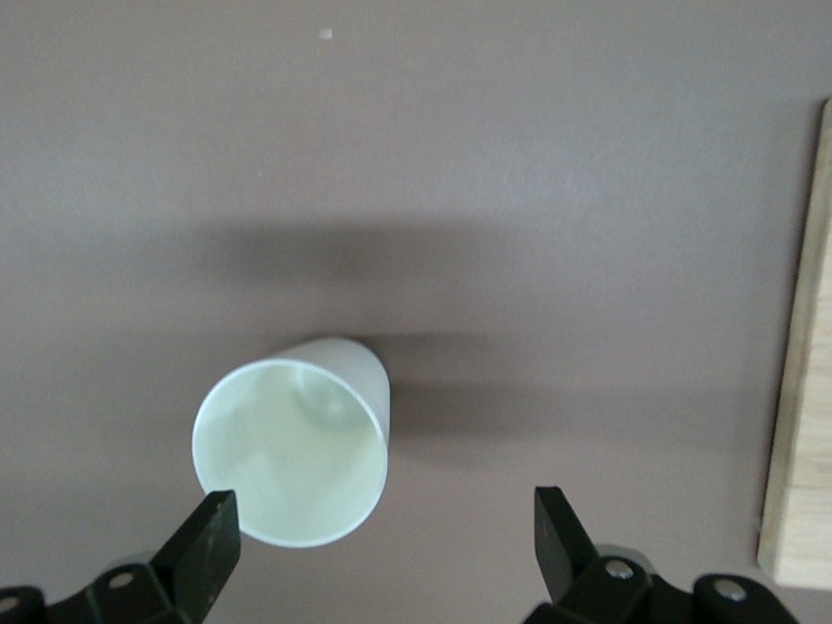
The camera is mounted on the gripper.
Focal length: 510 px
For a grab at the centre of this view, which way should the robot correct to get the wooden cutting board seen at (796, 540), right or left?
right
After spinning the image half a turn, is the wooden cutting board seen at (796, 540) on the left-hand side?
yes
